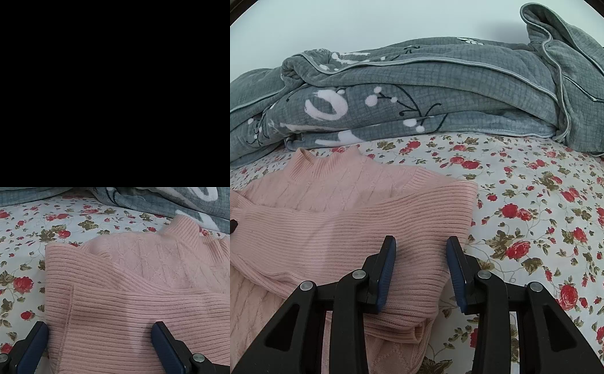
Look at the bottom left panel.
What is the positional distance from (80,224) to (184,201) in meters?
0.185

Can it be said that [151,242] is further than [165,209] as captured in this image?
No

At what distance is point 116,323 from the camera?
106mm

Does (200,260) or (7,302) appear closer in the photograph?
(7,302)

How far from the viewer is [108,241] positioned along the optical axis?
0.582 ft

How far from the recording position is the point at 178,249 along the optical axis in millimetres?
190

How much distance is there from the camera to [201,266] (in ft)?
0.599

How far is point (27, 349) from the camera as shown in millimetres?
73

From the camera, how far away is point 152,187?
0.783 feet

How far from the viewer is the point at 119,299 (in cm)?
11.4

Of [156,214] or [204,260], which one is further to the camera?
[156,214]

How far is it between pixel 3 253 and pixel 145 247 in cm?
16.4

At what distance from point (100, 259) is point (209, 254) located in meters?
0.160

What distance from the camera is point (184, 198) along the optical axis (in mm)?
249

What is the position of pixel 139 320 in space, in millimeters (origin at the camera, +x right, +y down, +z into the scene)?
(16, 27, 111)

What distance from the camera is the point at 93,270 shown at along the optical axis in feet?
0.415

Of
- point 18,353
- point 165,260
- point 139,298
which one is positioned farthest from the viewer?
point 165,260

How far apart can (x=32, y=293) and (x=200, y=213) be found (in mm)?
298

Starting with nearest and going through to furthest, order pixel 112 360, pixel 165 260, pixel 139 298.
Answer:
pixel 112 360 < pixel 139 298 < pixel 165 260

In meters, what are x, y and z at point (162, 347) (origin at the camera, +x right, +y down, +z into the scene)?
(0.029, 0.039, 0.092)

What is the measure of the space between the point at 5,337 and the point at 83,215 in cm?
20.2

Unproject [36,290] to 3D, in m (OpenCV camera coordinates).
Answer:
(-0.070, 0.009, 0.138)

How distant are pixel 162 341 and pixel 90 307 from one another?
0.163 ft
